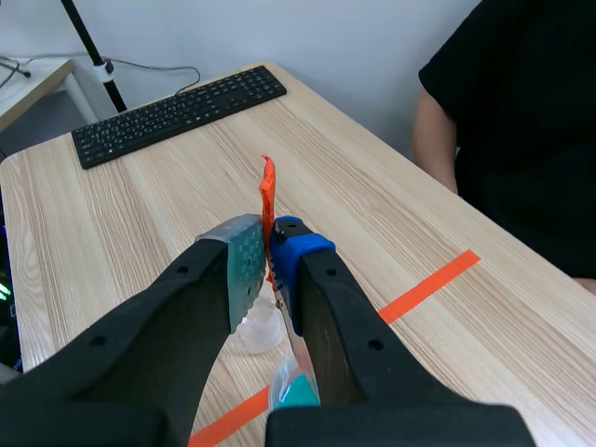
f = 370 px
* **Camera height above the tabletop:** 41.4 cm
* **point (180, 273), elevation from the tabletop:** 34.2 cm
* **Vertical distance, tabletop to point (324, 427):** 36.5 cm
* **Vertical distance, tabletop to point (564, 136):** 7.0 cm
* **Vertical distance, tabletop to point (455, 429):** 36.3 cm
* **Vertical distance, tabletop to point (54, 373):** 35.9 cm
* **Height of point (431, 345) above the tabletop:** 0.0 cm
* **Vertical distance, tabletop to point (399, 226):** 0.0 cm
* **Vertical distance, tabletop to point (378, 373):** 35.2 cm
